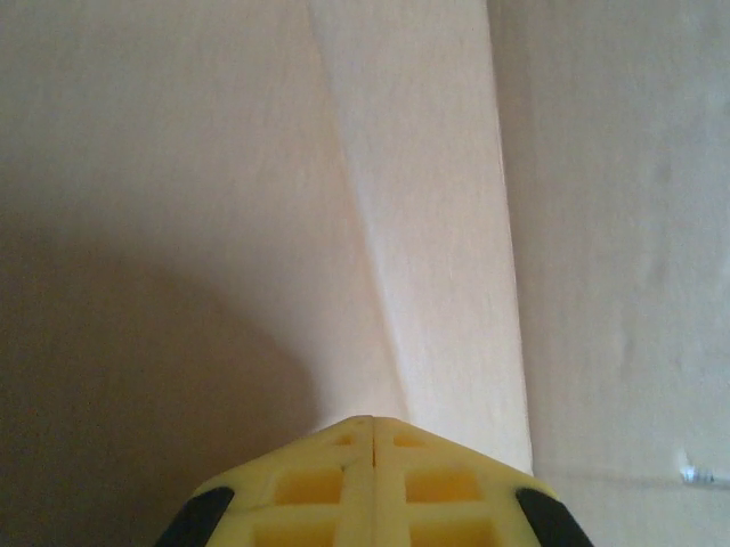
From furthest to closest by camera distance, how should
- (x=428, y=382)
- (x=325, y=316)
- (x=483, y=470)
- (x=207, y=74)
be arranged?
(x=428, y=382) → (x=325, y=316) → (x=207, y=74) → (x=483, y=470)

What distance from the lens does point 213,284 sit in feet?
0.31

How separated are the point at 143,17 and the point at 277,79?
0.03 m

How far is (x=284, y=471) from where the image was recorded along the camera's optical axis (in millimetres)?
71

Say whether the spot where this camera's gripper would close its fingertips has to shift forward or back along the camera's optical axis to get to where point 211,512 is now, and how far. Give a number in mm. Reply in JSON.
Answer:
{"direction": "back", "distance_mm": 35}

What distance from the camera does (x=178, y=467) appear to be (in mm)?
89

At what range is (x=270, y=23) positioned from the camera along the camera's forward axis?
9.9cm

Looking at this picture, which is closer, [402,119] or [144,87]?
[144,87]

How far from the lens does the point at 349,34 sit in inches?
4.50

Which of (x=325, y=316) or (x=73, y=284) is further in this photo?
(x=325, y=316)

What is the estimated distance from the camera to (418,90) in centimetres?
13.4

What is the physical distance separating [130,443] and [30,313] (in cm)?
2.9

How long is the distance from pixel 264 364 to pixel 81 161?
54mm

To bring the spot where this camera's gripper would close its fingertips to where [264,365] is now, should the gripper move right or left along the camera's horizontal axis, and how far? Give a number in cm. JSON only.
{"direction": "left", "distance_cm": 2.4}

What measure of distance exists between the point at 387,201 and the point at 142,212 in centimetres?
6.6

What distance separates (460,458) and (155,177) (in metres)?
0.07

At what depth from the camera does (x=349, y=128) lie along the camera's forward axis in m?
0.12

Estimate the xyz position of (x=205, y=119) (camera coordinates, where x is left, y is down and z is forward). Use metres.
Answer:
(0.032, -0.032, 0.090)

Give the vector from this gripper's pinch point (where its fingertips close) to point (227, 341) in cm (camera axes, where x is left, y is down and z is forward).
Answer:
(3.0, -2.0, 0.2)

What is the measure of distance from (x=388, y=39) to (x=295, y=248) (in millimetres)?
66

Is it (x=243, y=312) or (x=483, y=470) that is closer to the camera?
(x=483, y=470)

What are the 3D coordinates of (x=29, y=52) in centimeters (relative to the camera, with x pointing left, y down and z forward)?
(5.2, -3.5, 7.0)

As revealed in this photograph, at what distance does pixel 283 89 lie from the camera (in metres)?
0.10

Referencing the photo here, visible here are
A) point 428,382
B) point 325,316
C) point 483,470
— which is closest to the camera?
point 483,470

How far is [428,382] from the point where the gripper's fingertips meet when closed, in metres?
0.06

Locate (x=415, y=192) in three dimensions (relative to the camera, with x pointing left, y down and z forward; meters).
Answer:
(-0.016, -0.025, 0.135)

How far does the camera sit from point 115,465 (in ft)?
0.27
